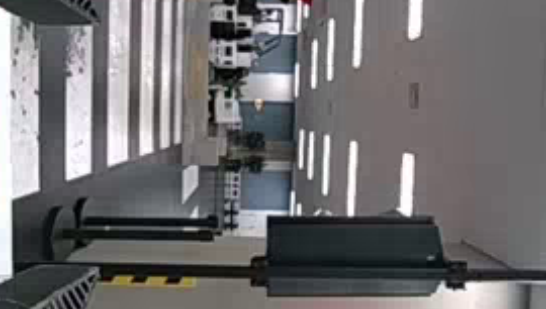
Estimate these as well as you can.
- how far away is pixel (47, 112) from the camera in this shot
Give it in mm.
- 2204 mm
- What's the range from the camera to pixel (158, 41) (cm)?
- 461.4 cm
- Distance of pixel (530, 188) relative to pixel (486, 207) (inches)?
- 19.1 in
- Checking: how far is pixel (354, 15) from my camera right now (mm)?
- 6427 mm
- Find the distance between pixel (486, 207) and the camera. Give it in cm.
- 294.7 cm
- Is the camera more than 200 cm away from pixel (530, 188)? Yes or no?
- yes
